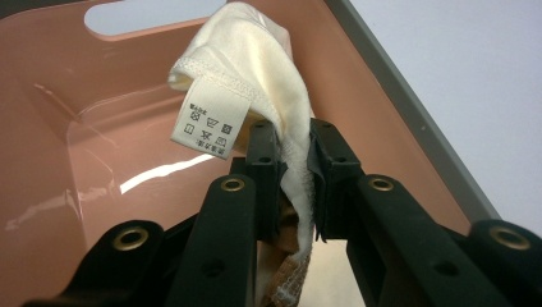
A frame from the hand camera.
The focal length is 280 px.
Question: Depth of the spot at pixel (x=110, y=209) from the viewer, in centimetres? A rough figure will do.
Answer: 18 cm, roughly.

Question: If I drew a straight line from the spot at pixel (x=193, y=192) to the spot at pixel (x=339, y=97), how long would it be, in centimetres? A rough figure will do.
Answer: That's roughly 12 cm.

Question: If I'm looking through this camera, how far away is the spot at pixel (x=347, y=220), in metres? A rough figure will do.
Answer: Roughly 0.08 m.

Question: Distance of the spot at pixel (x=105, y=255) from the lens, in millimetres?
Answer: I'd estimate 53 mm.

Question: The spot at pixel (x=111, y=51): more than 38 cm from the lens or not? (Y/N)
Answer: N

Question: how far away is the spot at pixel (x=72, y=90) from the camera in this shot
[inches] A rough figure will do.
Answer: I'd estimate 7 in.

